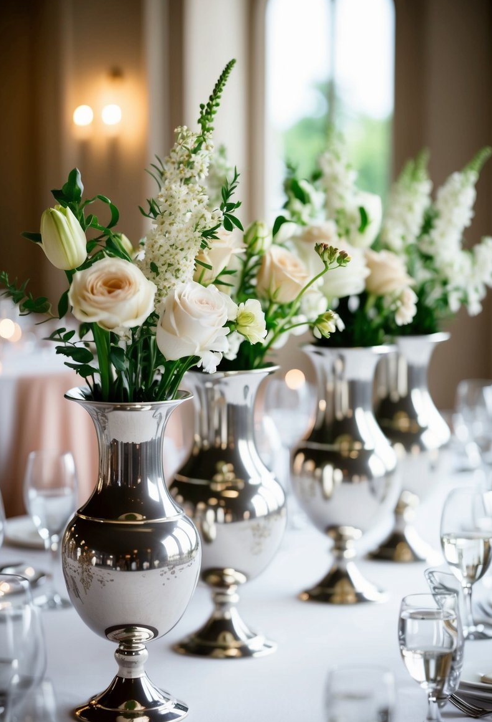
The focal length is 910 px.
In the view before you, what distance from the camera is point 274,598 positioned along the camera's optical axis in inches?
57.4

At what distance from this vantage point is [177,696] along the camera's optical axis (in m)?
1.10

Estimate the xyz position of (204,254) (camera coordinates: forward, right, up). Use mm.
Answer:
(1169, -53, 136)

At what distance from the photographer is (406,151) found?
6446 millimetres

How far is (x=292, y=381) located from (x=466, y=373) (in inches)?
167

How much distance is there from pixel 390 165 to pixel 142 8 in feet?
6.92

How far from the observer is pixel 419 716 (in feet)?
3.41

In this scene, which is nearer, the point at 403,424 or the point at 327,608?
the point at 327,608

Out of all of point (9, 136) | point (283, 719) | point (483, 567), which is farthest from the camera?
point (9, 136)

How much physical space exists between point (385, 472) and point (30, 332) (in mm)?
3551

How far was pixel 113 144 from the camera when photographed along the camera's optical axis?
7032 mm

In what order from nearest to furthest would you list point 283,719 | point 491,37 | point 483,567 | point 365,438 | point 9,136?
point 283,719 → point 483,567 → point 365,438 → point 491,37 → point 9,136

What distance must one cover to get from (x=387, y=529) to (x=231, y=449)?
1.94ft

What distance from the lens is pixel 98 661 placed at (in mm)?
1215

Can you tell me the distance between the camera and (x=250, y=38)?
6.85m

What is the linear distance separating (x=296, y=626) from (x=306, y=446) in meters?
0.32

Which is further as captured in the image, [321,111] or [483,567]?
[321,111]

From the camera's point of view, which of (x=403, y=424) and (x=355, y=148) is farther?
(x=355, y=148)

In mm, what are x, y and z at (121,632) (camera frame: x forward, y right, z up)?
(1054, -145, -314)

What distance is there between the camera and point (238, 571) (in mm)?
1280

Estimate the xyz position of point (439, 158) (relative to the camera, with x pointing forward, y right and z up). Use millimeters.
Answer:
(6132, 1303, 1361)

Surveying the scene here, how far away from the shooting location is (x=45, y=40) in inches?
296

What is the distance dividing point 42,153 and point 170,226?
7095 mm
